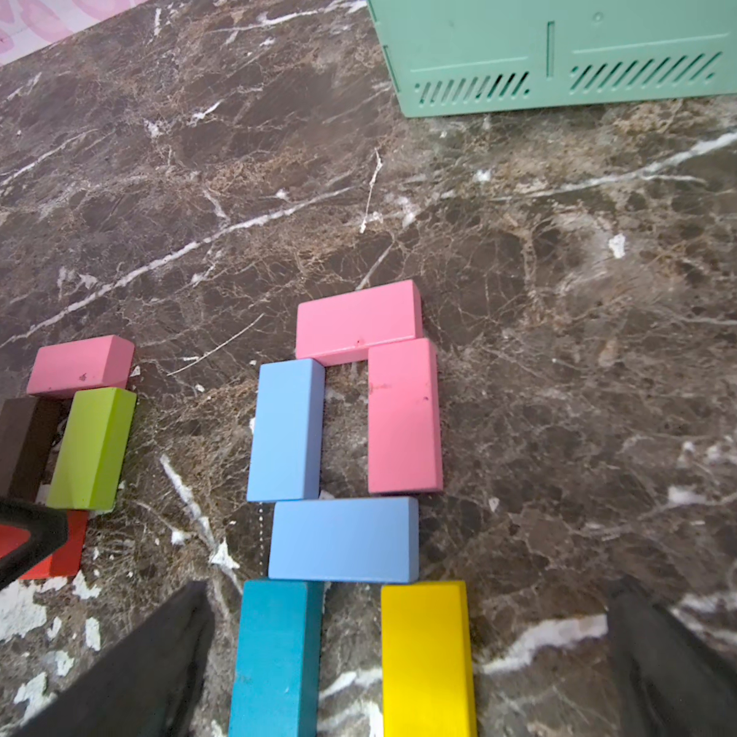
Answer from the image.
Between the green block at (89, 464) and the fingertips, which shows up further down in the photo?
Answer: the fingertips
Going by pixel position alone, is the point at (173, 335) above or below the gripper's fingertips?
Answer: above
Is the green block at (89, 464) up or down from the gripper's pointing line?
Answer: down
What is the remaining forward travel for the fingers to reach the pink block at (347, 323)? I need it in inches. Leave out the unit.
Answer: 4.8
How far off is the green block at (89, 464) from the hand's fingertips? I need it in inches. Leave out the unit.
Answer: 8.1
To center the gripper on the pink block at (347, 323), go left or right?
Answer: left
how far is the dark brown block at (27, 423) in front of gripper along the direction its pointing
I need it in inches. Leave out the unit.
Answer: 5.4
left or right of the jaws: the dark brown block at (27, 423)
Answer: left
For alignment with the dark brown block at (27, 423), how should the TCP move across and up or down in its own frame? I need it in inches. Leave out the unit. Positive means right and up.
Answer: (-8.7, -1.8)
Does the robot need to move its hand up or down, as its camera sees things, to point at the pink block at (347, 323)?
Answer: up
